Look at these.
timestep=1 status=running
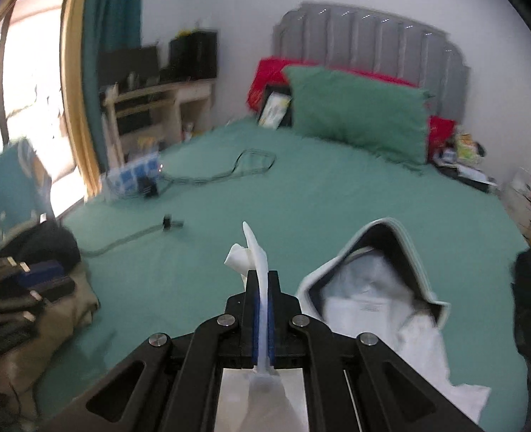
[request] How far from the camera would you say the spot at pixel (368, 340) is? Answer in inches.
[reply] 2.5
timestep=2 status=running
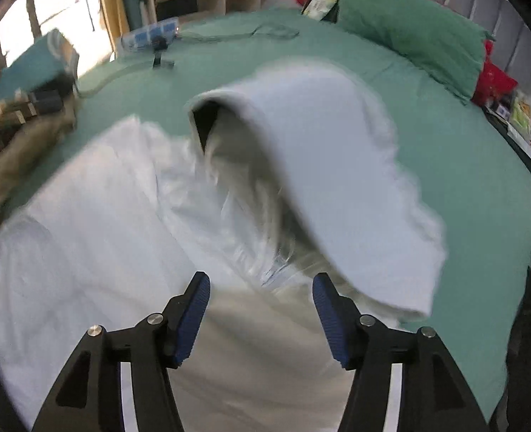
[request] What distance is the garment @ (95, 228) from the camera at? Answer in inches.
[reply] 7.1
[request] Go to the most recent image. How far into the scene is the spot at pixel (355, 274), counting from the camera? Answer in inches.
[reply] 6.4
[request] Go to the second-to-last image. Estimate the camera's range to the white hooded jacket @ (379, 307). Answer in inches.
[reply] 10.5
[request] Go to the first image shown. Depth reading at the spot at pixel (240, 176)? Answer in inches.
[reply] 23.3
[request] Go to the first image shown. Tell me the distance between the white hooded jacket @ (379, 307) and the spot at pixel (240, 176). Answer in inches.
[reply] 18.4
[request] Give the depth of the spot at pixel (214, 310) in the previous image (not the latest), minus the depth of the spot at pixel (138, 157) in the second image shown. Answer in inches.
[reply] 2.0
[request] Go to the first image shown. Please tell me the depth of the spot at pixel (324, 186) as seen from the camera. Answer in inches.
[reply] 22.4
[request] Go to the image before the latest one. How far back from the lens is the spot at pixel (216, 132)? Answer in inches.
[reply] 37.8
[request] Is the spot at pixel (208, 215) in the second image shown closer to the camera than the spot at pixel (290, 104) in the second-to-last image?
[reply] yep
